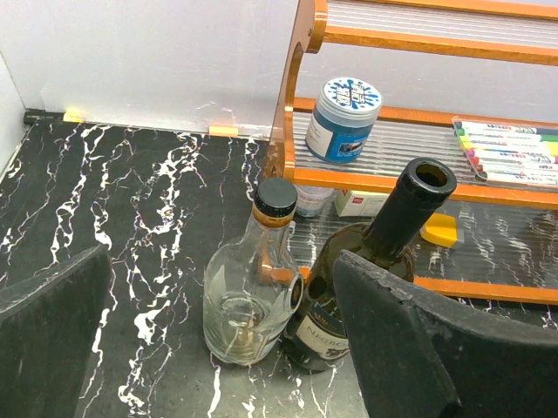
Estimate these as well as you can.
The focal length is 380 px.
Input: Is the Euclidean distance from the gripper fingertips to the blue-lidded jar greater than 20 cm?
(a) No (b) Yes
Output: b
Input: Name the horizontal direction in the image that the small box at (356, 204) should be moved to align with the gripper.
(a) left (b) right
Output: a
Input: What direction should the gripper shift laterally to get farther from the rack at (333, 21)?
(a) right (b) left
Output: b
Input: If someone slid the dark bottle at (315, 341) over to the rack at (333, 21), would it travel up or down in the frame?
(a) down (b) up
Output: b
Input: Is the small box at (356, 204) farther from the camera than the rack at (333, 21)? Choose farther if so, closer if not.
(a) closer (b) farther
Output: b
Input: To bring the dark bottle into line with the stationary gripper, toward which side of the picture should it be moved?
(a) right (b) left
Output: b
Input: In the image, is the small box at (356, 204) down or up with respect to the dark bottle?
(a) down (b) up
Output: b
